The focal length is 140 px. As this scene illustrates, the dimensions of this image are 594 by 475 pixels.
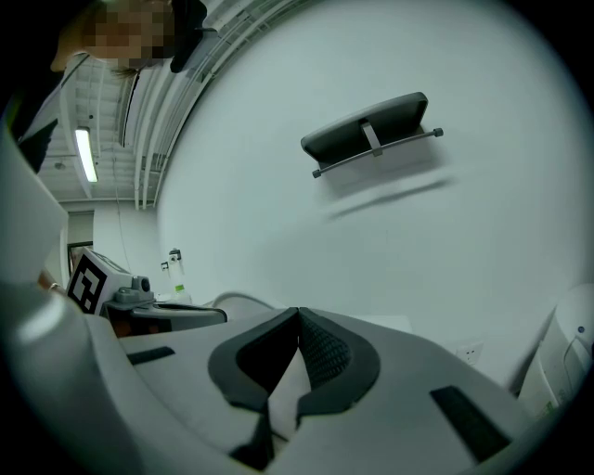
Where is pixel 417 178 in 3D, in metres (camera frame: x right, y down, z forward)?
(0.258, -0.130, 0.239)

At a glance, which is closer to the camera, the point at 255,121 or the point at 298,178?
the point at 298,178

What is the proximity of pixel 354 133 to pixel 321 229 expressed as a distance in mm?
246

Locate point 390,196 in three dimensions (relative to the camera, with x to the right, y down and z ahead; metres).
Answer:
(0.204, -0.094, 0.276)

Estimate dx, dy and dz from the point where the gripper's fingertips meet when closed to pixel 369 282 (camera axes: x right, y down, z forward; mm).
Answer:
(179, 56, 206)

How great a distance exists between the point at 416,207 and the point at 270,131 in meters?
0.53

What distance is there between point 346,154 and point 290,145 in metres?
0.19

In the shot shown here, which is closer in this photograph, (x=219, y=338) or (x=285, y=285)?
(x=219, y=338)

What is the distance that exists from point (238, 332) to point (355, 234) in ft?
1.04

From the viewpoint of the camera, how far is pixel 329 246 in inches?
14.30

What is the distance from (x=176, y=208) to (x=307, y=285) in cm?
160.3

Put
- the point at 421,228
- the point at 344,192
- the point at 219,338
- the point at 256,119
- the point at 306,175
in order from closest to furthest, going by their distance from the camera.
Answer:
the point at 219,338, the point at 421,228, the point at 344,192, the point at 306,175, the point at 256,119

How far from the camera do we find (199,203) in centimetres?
81.2

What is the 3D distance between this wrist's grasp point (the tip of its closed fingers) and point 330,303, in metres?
0.31

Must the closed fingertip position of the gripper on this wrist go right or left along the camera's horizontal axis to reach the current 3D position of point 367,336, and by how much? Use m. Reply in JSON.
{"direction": "right", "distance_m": 0.040}

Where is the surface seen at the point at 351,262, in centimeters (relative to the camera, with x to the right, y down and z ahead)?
(13.0, 6.1, 33.5)

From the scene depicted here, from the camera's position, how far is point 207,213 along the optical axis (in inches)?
29.10

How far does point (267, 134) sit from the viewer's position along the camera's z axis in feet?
1.47

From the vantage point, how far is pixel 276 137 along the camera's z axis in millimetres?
429

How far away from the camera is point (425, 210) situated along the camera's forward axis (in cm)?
23.7

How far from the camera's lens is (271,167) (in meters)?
0.45

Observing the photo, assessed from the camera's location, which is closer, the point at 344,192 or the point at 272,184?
the point at 344,192

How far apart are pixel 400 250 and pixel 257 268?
1.536 ft

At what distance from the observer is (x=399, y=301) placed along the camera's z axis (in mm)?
274

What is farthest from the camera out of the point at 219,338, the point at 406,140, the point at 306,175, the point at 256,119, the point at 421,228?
the point at 256,119

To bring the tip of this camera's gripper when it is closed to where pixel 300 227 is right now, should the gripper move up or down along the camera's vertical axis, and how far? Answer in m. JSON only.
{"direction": "up", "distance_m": 0.083}

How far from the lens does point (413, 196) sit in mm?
249
